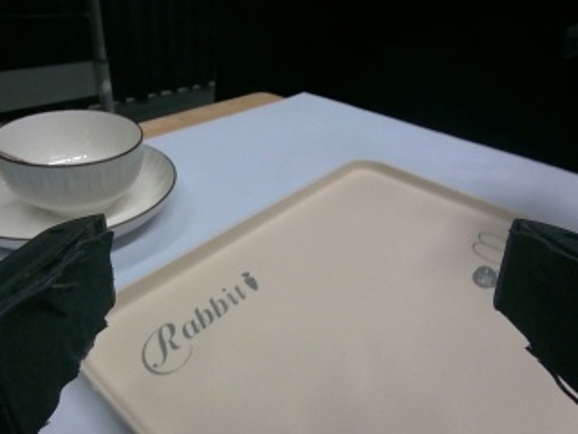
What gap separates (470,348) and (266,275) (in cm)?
14.7

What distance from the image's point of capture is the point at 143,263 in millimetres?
296

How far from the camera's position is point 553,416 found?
229mm

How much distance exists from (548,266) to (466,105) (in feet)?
3.650

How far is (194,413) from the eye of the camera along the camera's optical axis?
0.201m

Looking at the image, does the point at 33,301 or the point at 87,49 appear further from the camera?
the point at 87,49

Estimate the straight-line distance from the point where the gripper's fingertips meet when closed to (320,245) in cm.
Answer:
22.8

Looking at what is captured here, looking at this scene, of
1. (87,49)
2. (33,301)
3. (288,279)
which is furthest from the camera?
(87,49)

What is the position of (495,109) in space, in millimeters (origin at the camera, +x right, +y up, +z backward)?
(516, 269, -1006)

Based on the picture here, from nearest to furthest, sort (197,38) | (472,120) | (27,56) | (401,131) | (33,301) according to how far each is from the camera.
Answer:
1. (33,301)
2. (401,131)
3. (472,120)
4. (27,56)
5. (197,38)

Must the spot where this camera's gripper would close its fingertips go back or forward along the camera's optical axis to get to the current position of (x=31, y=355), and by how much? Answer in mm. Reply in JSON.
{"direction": "back", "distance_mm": 54}

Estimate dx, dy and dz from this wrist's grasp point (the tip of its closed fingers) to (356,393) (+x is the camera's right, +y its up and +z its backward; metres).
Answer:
(0.035, -0.092, -0.110)

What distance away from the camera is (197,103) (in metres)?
2.500

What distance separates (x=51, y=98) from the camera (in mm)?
1618

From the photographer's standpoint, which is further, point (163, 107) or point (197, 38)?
point (197, 38)

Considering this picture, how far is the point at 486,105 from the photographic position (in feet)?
3.353

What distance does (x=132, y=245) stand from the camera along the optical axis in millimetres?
312

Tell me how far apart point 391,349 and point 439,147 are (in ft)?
1.297

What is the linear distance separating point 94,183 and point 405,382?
0.252 metres

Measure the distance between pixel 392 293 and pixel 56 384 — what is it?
0.864ft

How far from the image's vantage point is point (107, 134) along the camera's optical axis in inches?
13.80

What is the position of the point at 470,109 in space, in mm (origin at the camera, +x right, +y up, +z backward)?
(476, 283, -1056)

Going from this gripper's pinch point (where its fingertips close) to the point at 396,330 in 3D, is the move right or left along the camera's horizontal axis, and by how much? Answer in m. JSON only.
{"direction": "right", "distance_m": 0.069}

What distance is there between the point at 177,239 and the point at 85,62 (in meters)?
1.707

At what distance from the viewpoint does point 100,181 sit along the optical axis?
0.287 m

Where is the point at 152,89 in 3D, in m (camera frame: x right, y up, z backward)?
(-0.884, 0.824, -2.486)

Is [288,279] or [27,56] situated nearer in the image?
[288,279]
